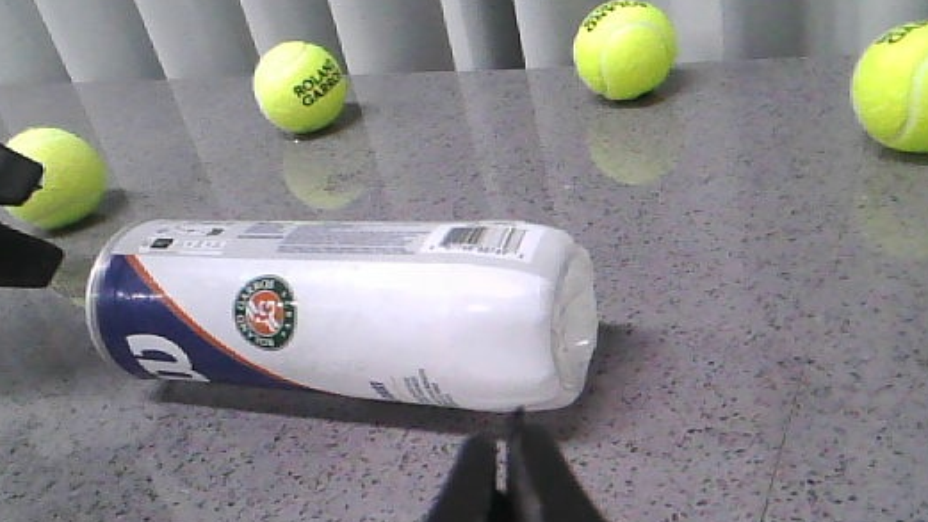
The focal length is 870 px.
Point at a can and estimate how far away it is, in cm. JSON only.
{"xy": [471, 316], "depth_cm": 31.2}
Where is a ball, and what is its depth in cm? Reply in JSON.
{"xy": [927, 84], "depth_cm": 42.9}
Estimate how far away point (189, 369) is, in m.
0.368
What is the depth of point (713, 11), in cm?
63.5
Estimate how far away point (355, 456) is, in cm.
34.7
